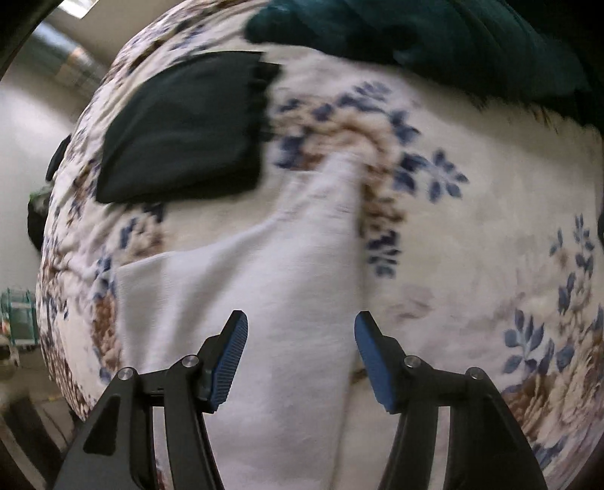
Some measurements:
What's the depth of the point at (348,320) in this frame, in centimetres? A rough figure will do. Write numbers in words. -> fifteen centimetres
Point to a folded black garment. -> (184,127)
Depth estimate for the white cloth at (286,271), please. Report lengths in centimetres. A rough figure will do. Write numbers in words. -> sixteen centimetres
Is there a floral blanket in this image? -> yes
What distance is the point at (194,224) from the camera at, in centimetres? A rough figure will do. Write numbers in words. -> nineteen centimetres
